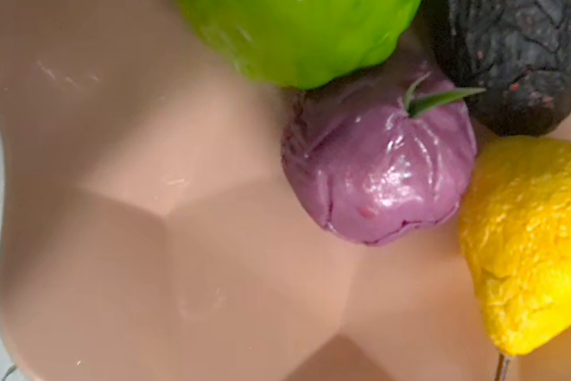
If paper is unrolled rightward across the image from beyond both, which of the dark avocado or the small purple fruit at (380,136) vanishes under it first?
The small purple fruit
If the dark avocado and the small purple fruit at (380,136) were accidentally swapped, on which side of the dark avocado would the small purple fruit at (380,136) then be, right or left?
Right
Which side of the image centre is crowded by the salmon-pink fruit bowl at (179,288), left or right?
Left
